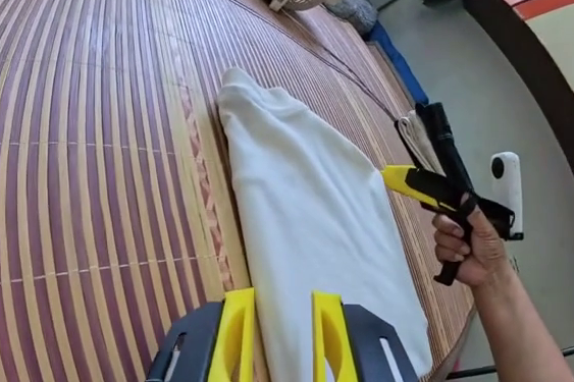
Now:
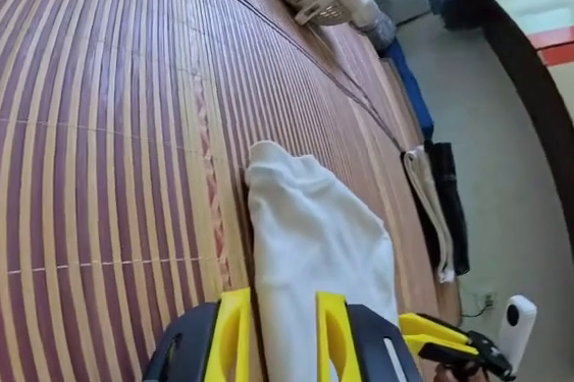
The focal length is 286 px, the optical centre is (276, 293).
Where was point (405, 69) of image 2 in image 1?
[392, 50]
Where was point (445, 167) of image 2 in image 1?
[439, 127]
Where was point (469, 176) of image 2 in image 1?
[470, 144]
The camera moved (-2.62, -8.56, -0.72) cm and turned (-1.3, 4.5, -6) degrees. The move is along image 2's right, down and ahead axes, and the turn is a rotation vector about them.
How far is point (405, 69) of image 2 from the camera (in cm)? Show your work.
In image 1: (392, 50)
Lens distortion: too large to triangulate
Estimated depth ≈ 122.8 cm
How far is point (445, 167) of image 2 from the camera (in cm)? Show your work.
In image 1: (439, 127)
Lens distortion: too large to triangulate
Estimated depth ≈ 71.5 cm
